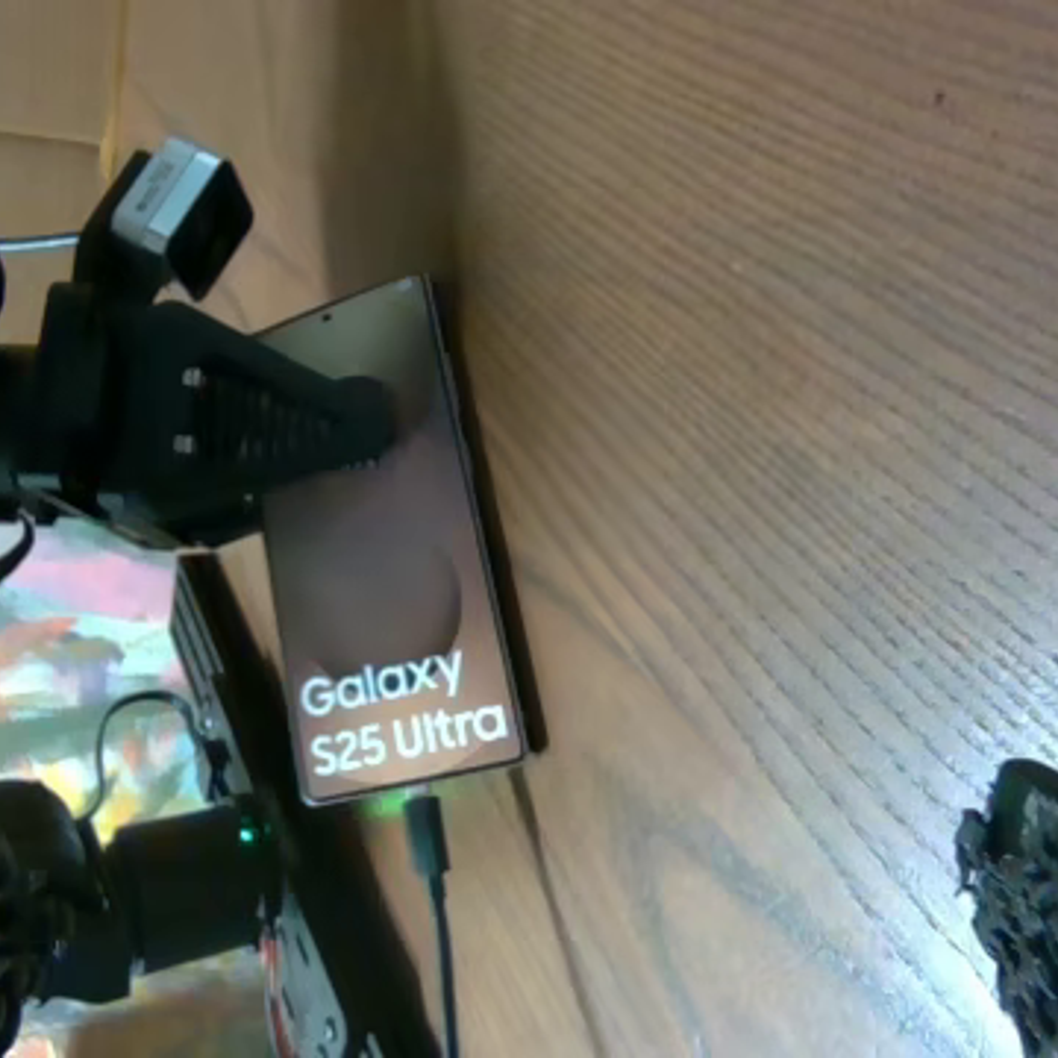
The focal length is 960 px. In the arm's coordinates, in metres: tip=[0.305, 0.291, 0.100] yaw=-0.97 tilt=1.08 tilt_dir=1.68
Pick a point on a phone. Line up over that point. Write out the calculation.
Phone: pixel (395, 645)
Going straight down, the gripper lands at: (1056, 744)
Offset right in the image ≈ -0.186 m
Offset up in the image ≈ -0.002 m
Image right, in the arm's axes = (cos(yaw), sin(yaw)) = (cos(-0.97), sin(-0.97)) = (0.565, -0.825)
Image up, in the arm's axes = (-sin(yaw), cos(yaw)) = (0.825, 0.565)
Move = offset right × image right + offset up × image up = -0.186 × (0.565, -0.825) + (-0.002) × (0.825, 0.565) = (-0.107, 0.152) m
Target = tip + move = (0.305, 0.291) + (-0.107, 0.152) = (0.198, 0.443) m
Length of the move = √((-0.107)² + 0.152²) = 0.186 m
Lined up before the move (within 0.02 m)? 0.186 ≥ 0.02, so no
